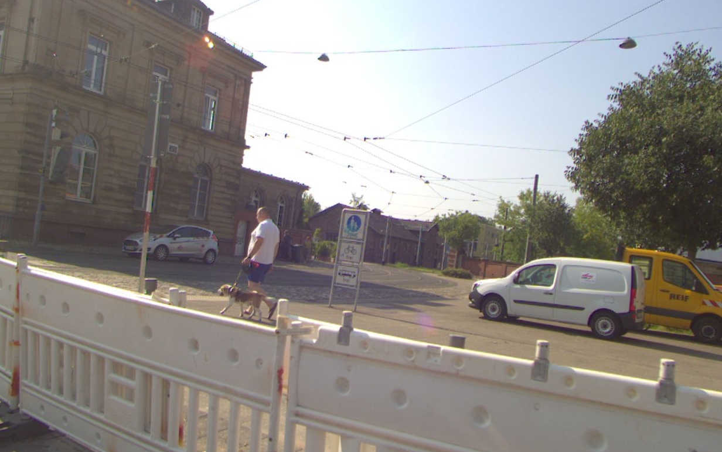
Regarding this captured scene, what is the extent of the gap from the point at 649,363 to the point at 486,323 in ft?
13.2

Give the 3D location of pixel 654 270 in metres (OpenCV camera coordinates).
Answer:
(8.26, 1.21, 16.66)

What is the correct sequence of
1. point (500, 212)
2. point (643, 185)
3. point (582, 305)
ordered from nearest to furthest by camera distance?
point (582, 305) → point (643, 185) → point (500, 212)

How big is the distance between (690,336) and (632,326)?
16.1 ft

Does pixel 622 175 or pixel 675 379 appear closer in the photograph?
pixel 675 379

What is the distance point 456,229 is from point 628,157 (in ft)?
121

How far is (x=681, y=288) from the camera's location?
16329 mm

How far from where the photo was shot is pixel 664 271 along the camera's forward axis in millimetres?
16561

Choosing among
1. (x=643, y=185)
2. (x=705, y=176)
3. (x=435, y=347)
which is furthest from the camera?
(x=705, y=176)

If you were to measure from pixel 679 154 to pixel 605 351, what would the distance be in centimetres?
952

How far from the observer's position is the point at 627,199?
19731 mm

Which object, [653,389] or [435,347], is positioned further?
[435,347]

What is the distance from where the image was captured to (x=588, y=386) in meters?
7.22

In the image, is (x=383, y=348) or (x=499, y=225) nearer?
(x=383, y=348)

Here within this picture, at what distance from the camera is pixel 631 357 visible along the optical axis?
35.9 ft

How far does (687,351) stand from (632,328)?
120 centimetres

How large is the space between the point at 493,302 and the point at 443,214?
142 feet

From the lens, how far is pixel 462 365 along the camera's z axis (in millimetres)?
7507

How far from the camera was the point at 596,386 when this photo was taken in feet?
23.9

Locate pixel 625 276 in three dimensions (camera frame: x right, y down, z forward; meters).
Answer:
(6.11, 1.14, 13.68)

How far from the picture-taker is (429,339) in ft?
31.7

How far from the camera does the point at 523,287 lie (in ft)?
48.6

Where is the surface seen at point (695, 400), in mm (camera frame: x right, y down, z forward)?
(4114, 2076, 7259)
